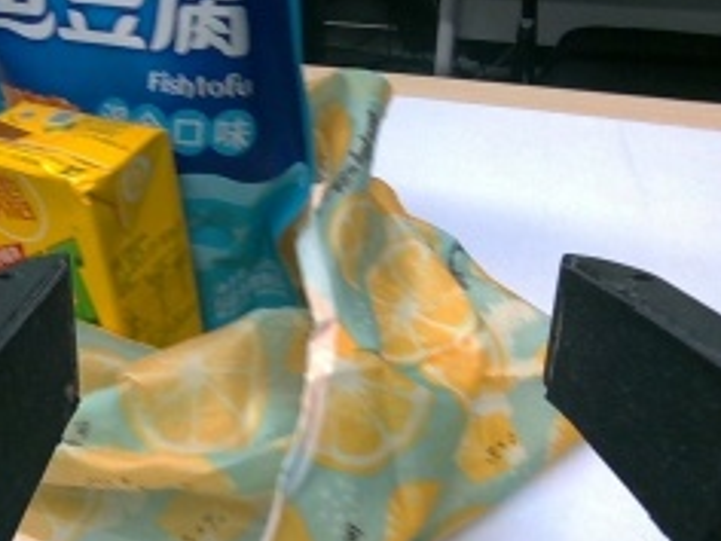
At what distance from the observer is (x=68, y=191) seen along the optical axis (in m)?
0.18

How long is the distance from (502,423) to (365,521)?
82mm

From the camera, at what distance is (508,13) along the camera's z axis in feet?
5.43

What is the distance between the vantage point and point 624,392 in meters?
0.09

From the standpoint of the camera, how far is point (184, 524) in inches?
7.91

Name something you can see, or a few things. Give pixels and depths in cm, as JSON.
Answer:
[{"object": "blue snack pouch", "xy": [126, 22], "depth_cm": 21.1}, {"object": "bag", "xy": [401, 343], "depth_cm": 21.1}, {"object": "yellow juice box", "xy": [62, 212], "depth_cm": 18.7}]

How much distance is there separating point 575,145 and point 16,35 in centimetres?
32.6

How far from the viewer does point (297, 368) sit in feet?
0.69

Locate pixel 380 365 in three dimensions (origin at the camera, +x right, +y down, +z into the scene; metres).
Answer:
(0.005, 0.026, 0.191)

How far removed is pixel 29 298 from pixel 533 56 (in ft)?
3.55

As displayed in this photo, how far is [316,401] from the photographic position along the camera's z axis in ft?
0.58

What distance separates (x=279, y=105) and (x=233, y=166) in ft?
0.09

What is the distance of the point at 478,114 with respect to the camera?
460 millimetres

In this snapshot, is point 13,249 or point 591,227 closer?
point 13,249

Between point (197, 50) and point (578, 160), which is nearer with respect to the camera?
point (197, 50)

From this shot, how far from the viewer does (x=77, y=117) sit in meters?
0.21

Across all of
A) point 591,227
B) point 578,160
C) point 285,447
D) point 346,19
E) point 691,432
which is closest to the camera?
point 691,432

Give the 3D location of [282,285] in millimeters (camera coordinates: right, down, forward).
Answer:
(-32, 6, 268)
